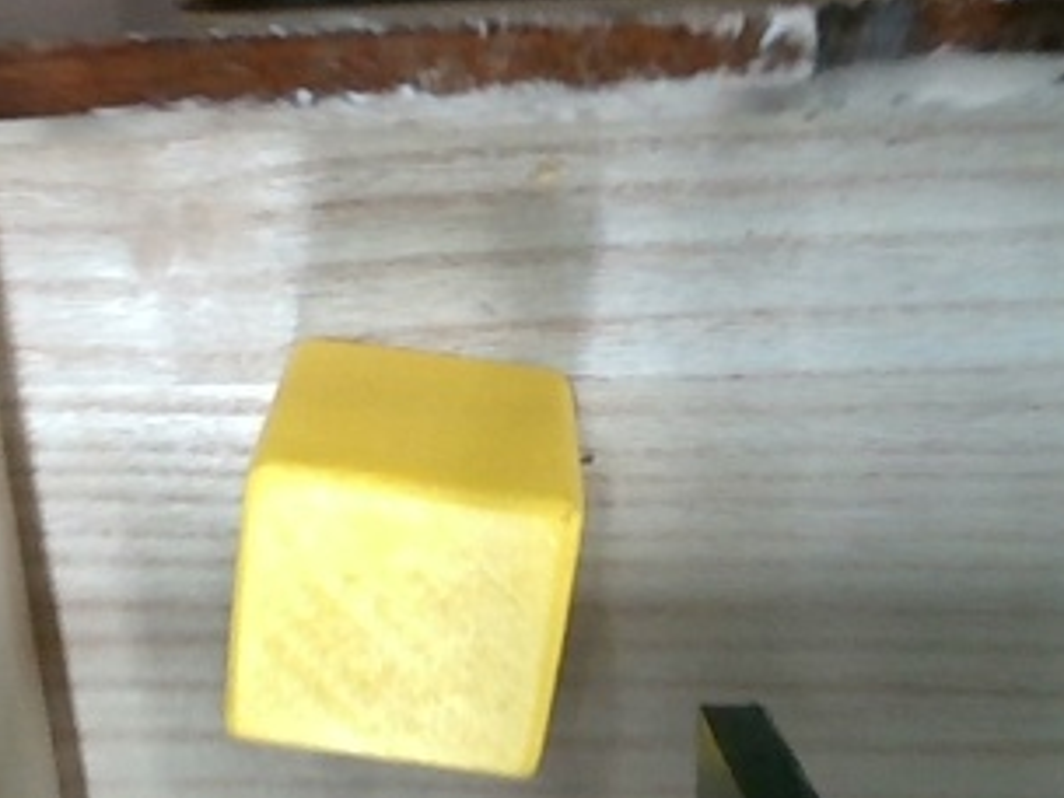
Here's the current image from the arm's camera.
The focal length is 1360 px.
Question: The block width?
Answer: Roughly 52 mm

